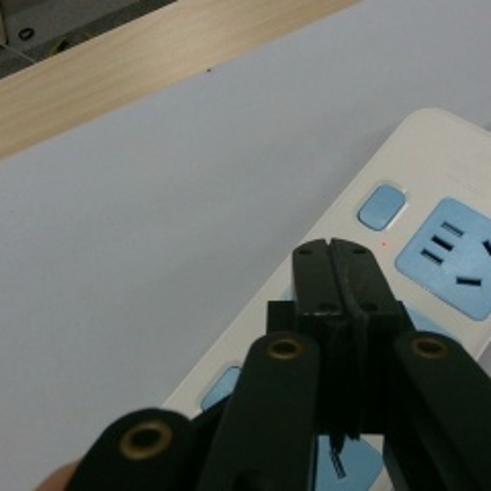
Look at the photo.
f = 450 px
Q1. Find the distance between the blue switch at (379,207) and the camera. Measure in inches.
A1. I'd say 6.3 in.

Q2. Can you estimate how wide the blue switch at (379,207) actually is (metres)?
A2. About 0.012 m across.

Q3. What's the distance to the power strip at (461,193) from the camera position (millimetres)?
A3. It's roughly 158 mm from the lens.

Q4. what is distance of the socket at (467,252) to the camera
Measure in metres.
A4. Around 0.149 m.

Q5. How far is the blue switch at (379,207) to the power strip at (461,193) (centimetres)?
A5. Roughly 2.9 cm.

